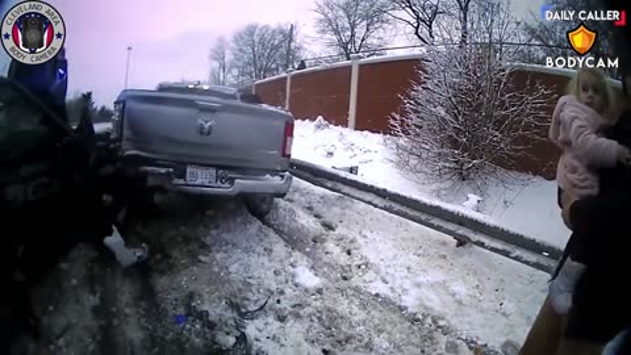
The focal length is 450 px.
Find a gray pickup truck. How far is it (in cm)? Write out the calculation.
Position in the image: (205, 142)
Edge pixels: (113, 118), (288, 165)
Span in pixels = √((288 − 113)² + (165 − 118)²) = 181 px
True span ≈ 186.7 cm
Depth = focal length × true span / span in pixels = 450 × 186.7 / 181 = 464.2 cm
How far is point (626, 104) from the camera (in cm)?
291.2
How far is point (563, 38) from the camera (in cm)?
315.9
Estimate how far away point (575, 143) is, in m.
2.936
